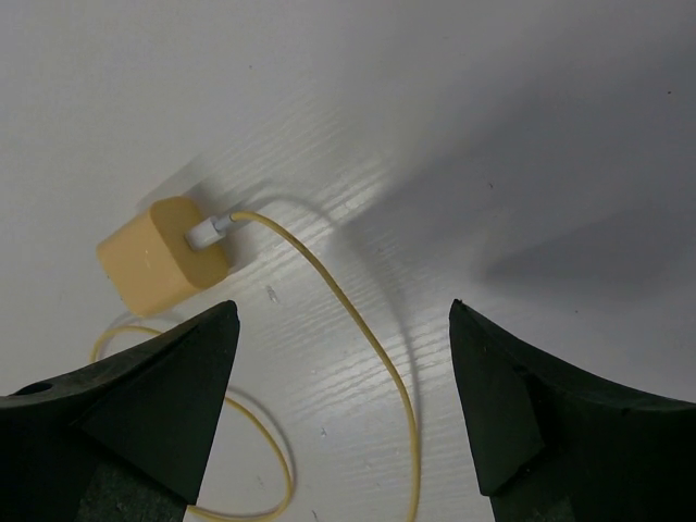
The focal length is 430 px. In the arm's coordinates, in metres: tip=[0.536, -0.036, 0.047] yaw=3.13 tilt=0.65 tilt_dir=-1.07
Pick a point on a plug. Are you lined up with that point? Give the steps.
Plug: pixel (163, 256)
Spot straight below the gripper: (371, 281)
Error right in the picture ≈ -0.078 m
Error up in the picture ≈ 0.011 m
Picture right, in the arm's axes = (cos(yaw), sin(yaw)) = (cos(3.13), sin(3.13)) = (-1.000, 0.012)
Picture up, in the arm's axes = (-sin(yaw), cos(yaw)) = (-0.012, -1.000)
Move = error right × picture right + error up × picture up = -0.078 × (-1.000, 0.012) + 0.011 × (-0.012, -1.000) = (0.078, -0.012) m
New position = tip + move = (0.536, -0.036) + (0.078, -0.012) = (0.614, -0.048) m
Length of the move = √(0.078² + (-0.012)²) = 0.079 m
Lined up (within 0.02 m)? 0.079 ≥ 0.02, so no
